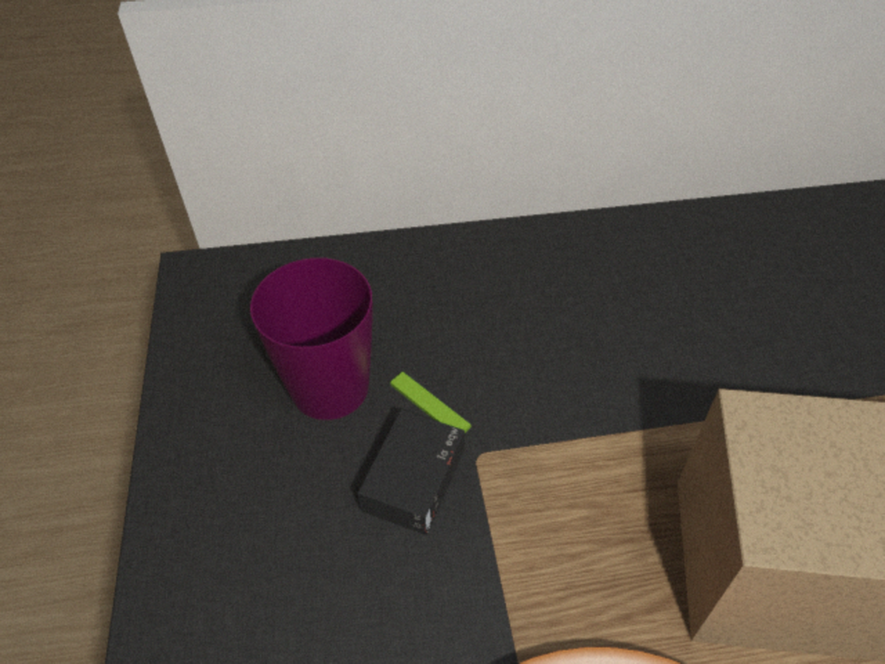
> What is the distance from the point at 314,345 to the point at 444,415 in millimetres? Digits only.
113
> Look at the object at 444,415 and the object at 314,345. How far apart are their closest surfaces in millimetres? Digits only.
16
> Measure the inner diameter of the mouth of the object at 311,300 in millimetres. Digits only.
77
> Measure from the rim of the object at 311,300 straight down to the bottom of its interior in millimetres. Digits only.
94
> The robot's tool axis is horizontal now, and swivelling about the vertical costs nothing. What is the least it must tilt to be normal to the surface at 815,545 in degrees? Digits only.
90
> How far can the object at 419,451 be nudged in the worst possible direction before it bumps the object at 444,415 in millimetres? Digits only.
7
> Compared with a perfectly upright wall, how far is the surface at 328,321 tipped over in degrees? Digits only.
7
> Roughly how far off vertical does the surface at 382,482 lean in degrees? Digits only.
90
